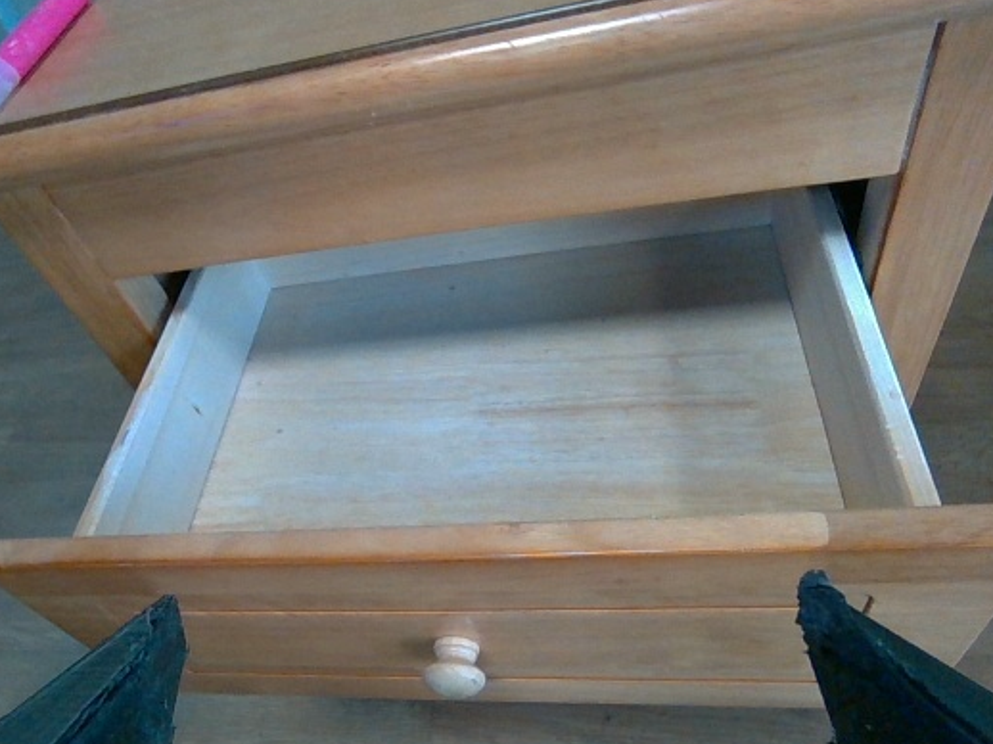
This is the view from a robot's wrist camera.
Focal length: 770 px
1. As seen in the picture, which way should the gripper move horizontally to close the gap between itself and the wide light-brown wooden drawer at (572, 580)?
right
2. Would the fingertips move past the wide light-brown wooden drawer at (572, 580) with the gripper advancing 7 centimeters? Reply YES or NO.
NO
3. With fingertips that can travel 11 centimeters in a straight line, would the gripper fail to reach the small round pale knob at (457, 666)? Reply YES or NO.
YES
